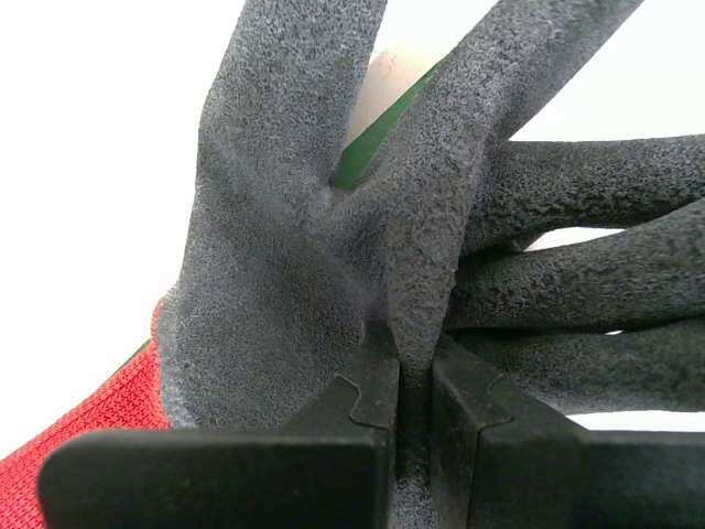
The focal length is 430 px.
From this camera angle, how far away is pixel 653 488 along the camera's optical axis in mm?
33

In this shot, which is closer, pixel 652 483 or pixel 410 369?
pixel 652 483

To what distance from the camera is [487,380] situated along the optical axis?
0.071 metres

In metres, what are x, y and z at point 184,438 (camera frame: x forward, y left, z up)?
(0.033, 0.013, -0.013)

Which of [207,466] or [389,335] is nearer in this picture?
[207,466]

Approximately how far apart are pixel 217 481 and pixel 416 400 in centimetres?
6.0

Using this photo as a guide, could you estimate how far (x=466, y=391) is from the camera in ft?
0.219

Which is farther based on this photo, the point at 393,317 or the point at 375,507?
the point at 393,317

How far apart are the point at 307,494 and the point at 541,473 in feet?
0.077

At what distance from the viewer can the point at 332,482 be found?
34mm

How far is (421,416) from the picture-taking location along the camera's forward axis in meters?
0.085

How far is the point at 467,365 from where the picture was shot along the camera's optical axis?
0.077 m

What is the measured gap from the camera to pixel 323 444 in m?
0.033

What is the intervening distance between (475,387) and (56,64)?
141 mm

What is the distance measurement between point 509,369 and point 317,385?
0.055m

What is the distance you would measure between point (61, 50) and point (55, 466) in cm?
13.2

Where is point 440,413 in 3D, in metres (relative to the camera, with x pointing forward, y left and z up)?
(0.074, -0.015, -0.026)

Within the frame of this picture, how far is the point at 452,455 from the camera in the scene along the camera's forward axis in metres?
0.068

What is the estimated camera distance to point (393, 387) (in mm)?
68

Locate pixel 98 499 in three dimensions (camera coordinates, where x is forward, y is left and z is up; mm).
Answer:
(35, 21, -19)

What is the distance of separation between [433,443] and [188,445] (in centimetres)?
5.7
